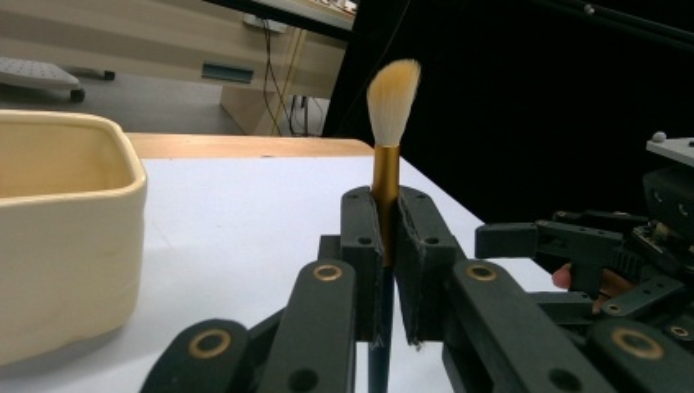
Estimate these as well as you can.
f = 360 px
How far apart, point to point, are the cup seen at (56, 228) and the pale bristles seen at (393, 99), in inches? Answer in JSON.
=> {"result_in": 6.1}
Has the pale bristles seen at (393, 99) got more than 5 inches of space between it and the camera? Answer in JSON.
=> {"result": false}
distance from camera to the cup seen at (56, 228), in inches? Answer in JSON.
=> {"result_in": 6.0}
